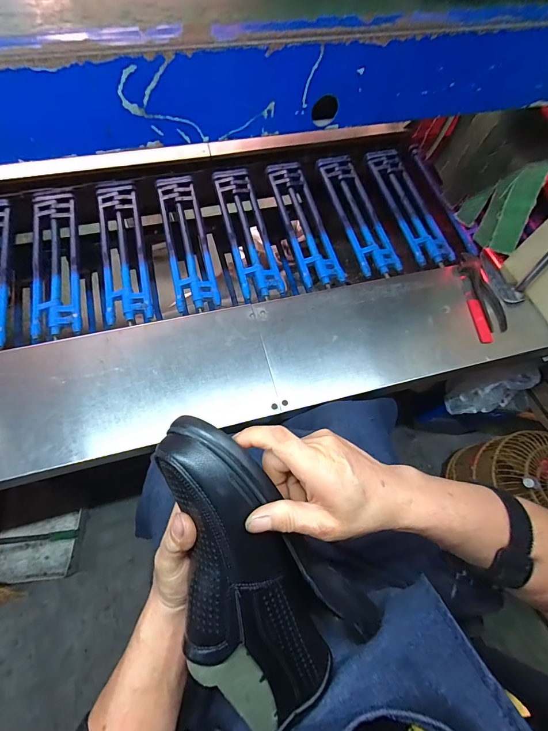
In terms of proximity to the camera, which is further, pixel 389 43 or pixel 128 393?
pixel 128 393

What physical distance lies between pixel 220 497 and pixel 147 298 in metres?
0.56

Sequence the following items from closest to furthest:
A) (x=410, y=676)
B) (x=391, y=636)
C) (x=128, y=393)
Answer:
(x=410, y=676) → (x=391, y=636) → (x=128, y=393)

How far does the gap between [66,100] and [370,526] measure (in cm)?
41.8

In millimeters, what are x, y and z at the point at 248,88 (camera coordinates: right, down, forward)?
(-23, -252, 299)

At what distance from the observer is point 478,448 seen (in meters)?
1.16

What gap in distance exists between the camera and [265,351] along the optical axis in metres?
0.62

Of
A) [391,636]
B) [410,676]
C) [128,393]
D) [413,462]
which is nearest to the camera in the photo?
[410,676]

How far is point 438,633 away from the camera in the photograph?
0.851 feet

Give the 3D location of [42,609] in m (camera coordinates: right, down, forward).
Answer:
(-0.721, 0.763, 1.025)

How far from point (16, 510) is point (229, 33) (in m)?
1.46

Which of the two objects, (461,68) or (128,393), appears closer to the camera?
(461,68)

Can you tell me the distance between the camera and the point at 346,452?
0.26 m

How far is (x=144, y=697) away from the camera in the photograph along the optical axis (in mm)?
264

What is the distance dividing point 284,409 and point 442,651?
37.7 centimetres

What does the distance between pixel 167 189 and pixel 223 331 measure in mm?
452

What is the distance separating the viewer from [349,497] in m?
0.24

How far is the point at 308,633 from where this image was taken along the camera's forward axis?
0.938 ft

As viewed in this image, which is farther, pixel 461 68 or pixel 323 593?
pixel 461 68

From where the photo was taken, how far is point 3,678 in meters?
0.97

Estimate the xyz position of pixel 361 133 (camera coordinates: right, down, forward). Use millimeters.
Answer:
(259, -690, 976)

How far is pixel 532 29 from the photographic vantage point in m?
0.32

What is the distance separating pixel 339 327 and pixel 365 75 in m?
0.40
